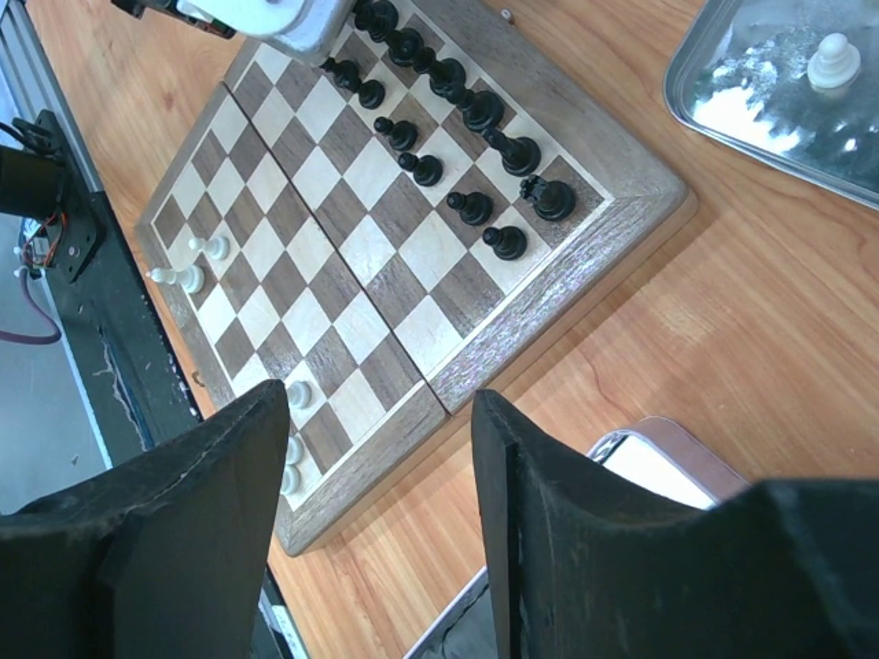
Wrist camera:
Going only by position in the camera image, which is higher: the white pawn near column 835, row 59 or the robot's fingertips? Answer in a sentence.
In the camera image, the white pawn near column 835, row 59 appears higher than the robot's fingertips.
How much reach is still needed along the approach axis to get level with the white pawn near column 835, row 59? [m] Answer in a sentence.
That'd be 0.124 m.
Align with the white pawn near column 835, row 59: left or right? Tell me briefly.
Hmm, right.
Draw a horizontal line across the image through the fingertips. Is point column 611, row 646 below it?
Yes.
